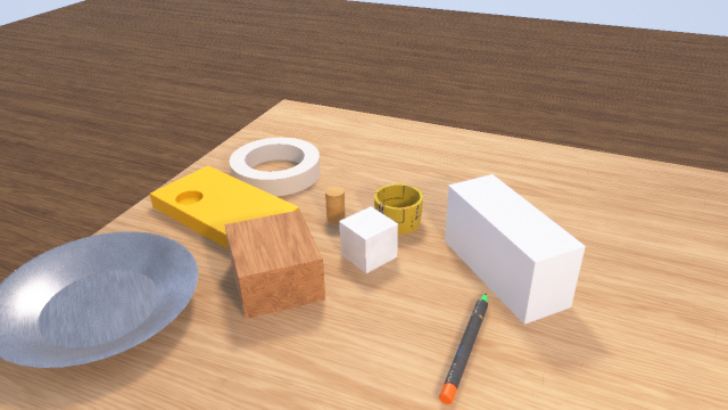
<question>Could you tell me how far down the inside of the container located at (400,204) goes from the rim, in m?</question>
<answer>Around 0.029 meters.</answer>
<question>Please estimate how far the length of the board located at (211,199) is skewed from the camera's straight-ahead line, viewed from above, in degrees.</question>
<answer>Around 51 degrees.</answer>
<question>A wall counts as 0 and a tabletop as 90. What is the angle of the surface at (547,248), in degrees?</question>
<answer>Around 90 degrees.</answer>
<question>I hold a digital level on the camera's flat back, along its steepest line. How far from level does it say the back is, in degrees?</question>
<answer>Around 58 degrees.</answer>
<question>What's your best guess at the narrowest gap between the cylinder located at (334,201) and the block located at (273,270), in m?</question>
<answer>Around 0.054 meters.</answer>
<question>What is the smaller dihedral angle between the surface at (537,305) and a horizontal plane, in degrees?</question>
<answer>Around 90 degrees.</answer>
